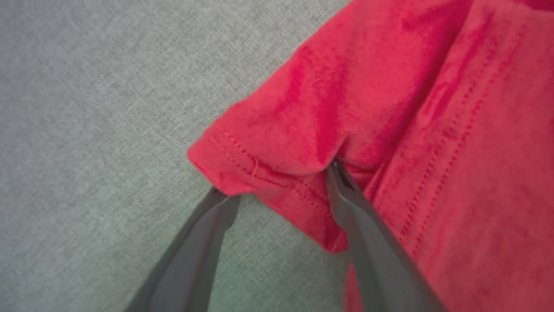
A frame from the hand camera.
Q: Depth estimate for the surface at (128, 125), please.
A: 3.6 inches
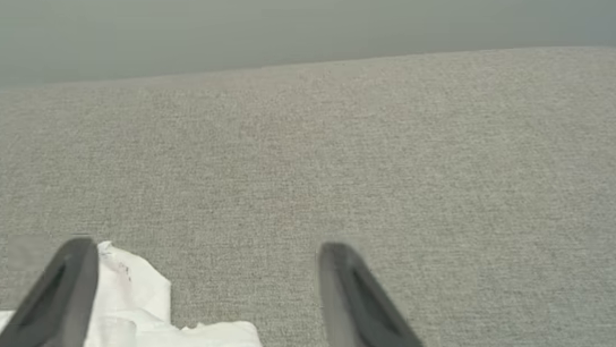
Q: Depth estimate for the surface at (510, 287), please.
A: 10.4 inches
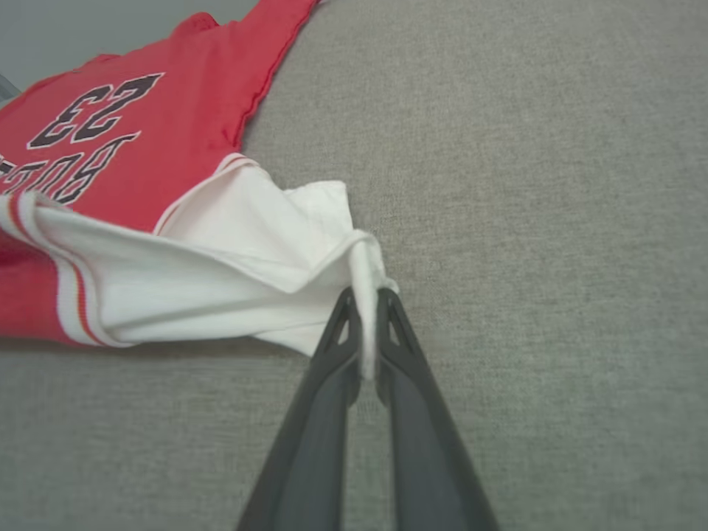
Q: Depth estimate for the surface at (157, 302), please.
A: 5.1 inches
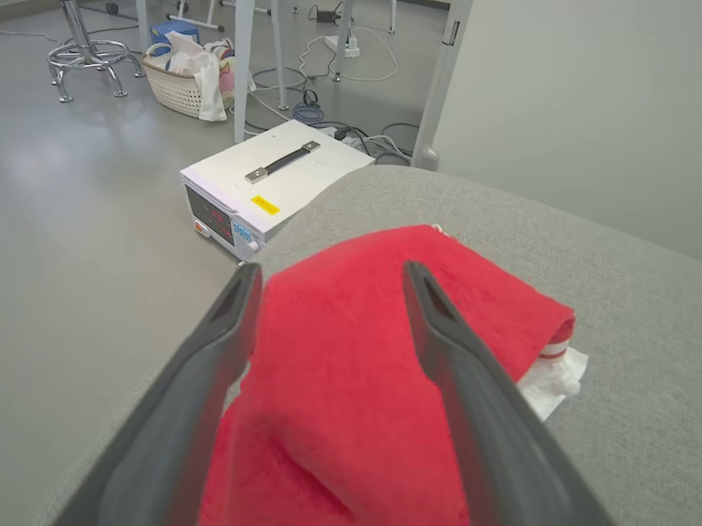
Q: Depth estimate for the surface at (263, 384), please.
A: 4.7 inches
